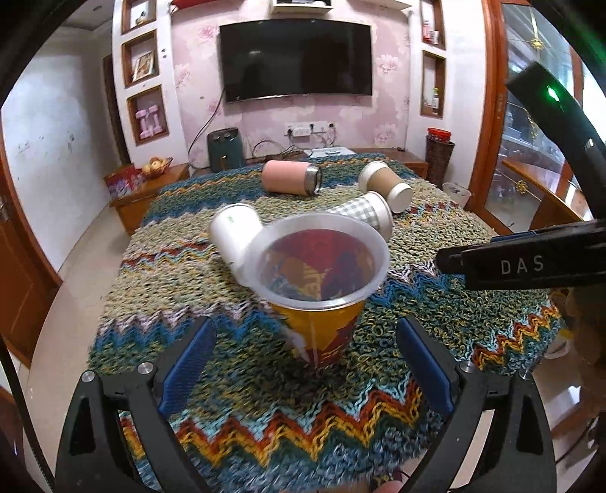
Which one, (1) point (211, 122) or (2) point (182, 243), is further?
(1) point (211, 122)

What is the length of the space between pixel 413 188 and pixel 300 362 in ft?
1.412

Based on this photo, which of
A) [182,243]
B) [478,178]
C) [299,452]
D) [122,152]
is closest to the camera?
[299,452]

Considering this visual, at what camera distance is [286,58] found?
1.154 meters

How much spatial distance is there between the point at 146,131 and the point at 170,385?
5.945 feet

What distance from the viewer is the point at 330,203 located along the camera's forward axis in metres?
0.410

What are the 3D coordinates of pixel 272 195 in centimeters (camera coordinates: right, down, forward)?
(-6.1, -11.3, 44.6)

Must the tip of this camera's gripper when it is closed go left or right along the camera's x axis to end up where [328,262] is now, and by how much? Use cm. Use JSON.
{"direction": "right", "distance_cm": 2.0}

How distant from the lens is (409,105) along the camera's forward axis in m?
1.499

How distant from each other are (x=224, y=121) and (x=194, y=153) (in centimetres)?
32.4

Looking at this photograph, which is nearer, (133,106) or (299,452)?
(299,452)

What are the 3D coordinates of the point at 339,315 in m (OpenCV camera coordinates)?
(0.019, 0.033, 0.119)

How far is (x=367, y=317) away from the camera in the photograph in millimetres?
231

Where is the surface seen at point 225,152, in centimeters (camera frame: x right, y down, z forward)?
(-47.3, -60.6, 125.4)

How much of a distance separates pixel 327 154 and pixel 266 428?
5.063 feet

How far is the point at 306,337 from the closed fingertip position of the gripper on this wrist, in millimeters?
21

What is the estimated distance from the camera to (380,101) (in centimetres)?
150.8

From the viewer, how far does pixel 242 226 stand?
257mm

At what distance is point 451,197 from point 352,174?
152.7 centimetres

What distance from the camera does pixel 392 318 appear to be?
0.737 ft

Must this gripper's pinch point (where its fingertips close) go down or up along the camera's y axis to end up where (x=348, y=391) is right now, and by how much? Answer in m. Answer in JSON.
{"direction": "down", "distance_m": 0.084}

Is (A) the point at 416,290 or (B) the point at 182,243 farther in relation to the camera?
(B) the point at 182,243

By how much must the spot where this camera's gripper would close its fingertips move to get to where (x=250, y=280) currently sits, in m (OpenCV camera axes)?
(-0.030, -0.020, -0.003)

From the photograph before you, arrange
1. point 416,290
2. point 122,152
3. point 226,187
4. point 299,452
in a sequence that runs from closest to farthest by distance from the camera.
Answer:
point 299,452 → point 416,290 → point 226,187 → point 122,152

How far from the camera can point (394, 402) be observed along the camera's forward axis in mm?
160

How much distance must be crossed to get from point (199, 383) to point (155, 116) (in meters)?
1.737

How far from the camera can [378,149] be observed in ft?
5.691
